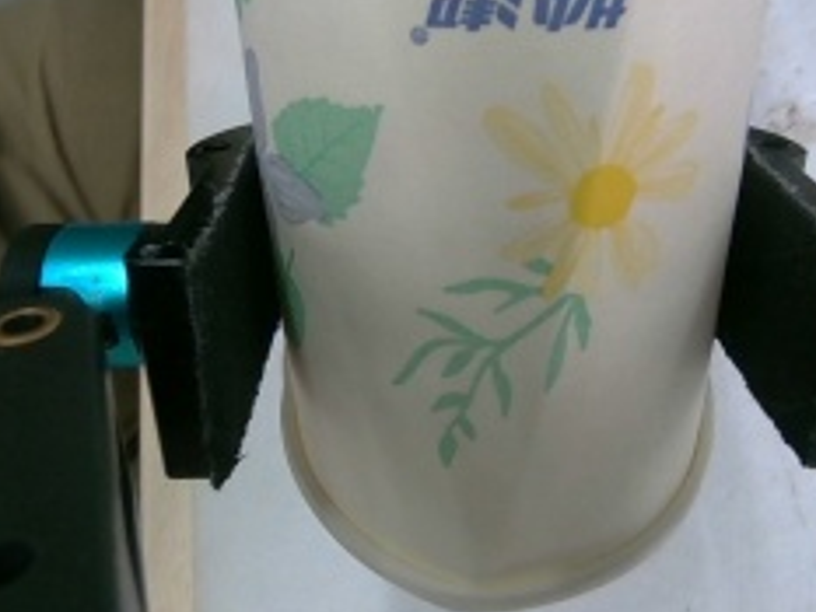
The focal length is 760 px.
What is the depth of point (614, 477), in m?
0.093
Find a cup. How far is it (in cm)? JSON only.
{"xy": [499, 152], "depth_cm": 7.2}
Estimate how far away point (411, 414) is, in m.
0.088
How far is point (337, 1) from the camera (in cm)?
6.9
